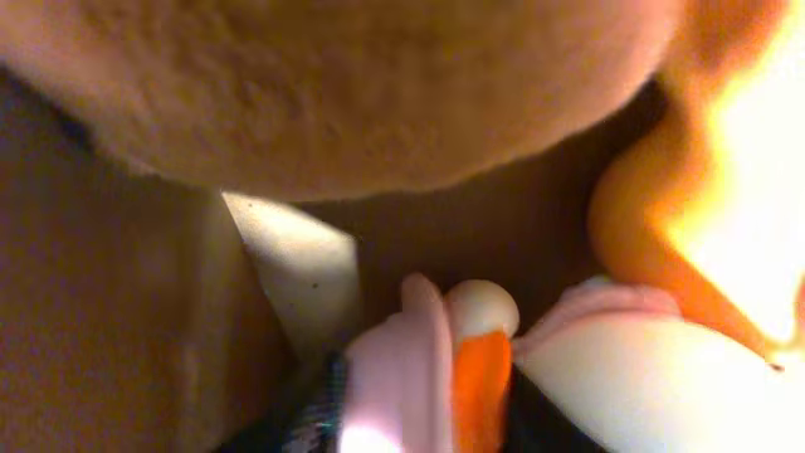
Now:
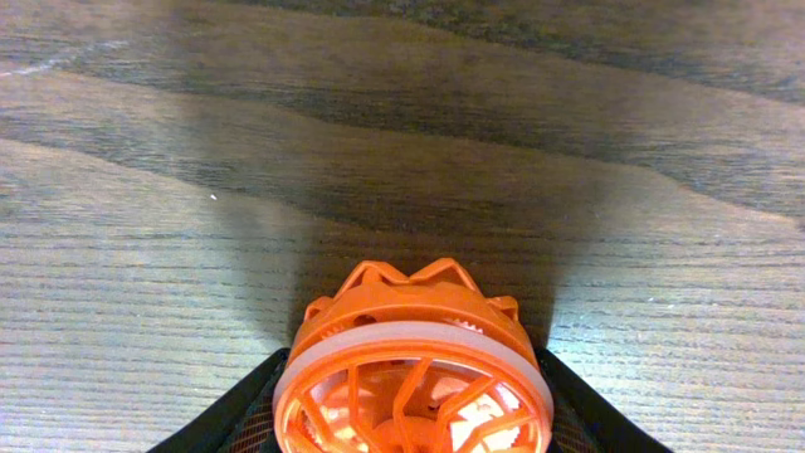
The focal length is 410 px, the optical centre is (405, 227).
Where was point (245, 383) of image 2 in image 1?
on the gripper
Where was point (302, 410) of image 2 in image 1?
moved
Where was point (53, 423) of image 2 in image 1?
out of view
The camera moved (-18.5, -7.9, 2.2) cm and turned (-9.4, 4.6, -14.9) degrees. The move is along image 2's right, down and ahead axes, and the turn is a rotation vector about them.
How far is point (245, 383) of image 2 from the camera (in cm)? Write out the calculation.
In image 1: it moves with the camera, so can't triangulate
Depth ≈ 7.5 cm
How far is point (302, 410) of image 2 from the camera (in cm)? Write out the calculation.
In image 1: it moved, so can't triangulate
Depth ≈ 7.2 cm
